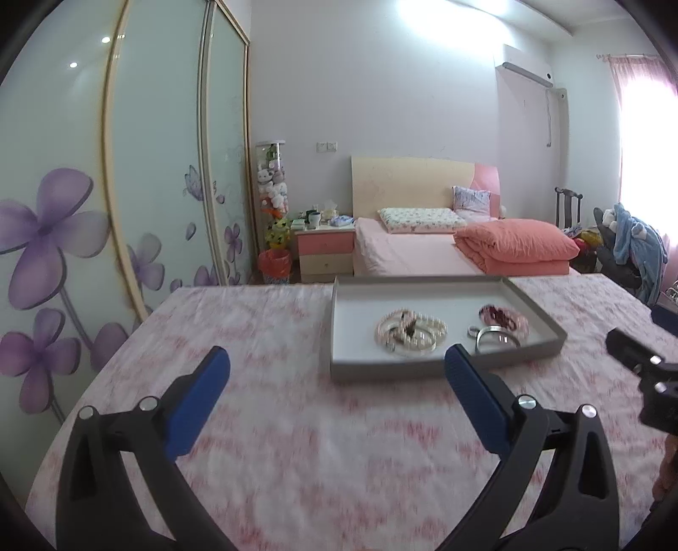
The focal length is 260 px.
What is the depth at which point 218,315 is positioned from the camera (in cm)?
39.5

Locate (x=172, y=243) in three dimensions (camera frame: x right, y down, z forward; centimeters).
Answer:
(-75.6, -15.0, 101.2)

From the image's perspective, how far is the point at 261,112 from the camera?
6.178 ft

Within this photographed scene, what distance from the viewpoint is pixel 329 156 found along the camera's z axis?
6.853 feet

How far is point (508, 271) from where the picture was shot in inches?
45.94

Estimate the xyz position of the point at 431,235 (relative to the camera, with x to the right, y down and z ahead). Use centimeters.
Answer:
(67.9, -29.6, 179.3)

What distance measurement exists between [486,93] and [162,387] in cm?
304.9

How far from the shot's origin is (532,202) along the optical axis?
228.3 centimetres

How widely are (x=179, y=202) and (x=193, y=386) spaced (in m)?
1.275

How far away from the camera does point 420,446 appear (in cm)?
18.8

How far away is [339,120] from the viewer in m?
1.961

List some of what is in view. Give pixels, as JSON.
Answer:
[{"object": "silver bangle", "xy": [496, 339]}, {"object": "grey tray", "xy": [445, 369]}]

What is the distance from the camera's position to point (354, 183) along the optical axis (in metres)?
2.119

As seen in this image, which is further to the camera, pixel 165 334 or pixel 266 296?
pixel 266 296

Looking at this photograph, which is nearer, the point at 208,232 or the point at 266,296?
the point at 266,296

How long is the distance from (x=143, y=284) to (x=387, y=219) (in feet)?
5.425

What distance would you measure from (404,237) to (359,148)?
0.936 metres

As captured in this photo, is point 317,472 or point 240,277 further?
point 240,277
